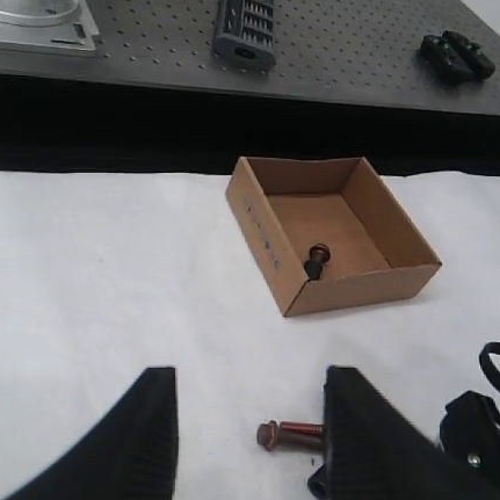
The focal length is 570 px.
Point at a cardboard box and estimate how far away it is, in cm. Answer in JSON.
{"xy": [261, 238], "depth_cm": 50.1}
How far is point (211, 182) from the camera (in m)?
0.57
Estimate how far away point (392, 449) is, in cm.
8.4
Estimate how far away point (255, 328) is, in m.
0.46
